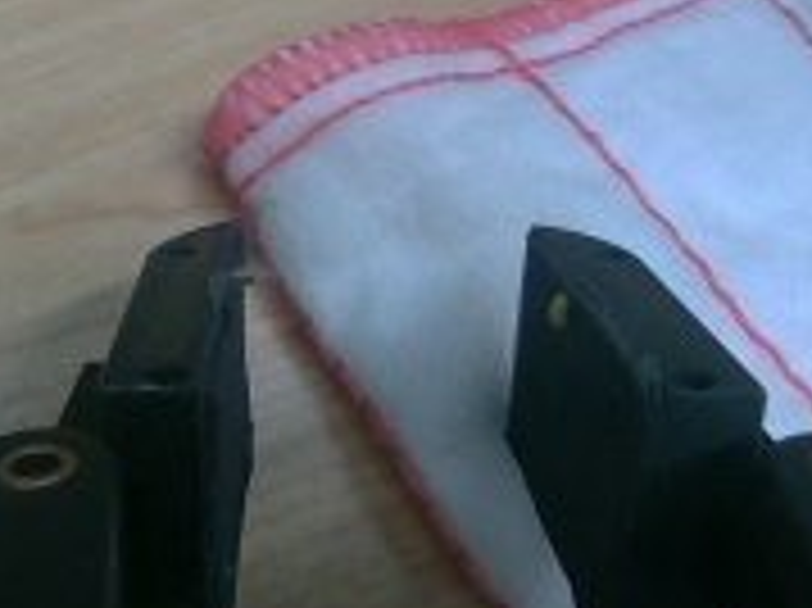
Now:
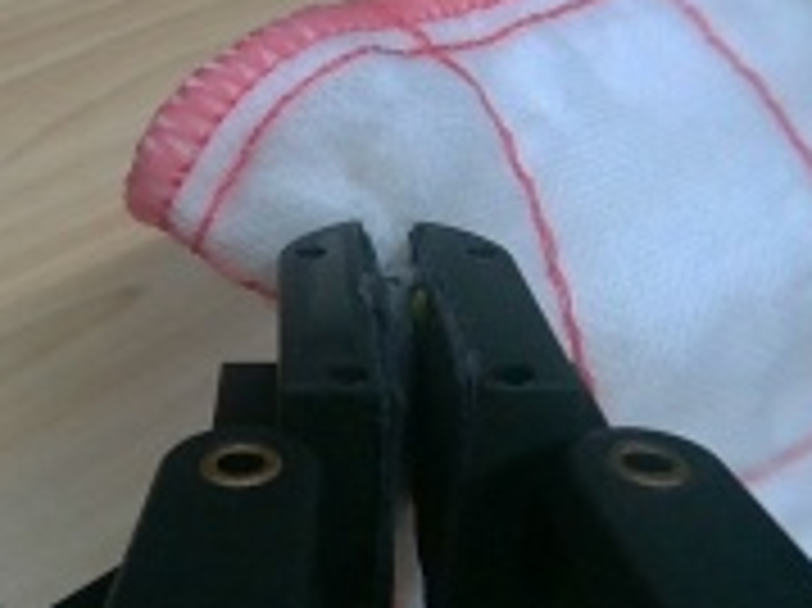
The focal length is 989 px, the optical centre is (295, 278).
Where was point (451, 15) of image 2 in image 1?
moved
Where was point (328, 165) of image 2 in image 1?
moved
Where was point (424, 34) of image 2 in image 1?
moved
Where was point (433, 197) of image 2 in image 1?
moved
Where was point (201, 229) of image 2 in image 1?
moved
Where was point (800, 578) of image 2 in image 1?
on the gripper
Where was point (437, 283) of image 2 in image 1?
on the gripper
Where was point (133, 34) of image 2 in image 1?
out of view
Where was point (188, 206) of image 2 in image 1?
moved
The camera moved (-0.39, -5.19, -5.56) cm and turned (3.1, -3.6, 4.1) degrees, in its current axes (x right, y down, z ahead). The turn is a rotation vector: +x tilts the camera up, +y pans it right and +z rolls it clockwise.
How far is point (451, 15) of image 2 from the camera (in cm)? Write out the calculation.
Same point in image 1: it moved, so can't triangulate
Depth by eye ~ 11.6 cm
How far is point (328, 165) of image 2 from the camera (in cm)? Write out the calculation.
Same point in image 1: it moved, so can't triangulate
Depth by eye ~ 10.0 cm
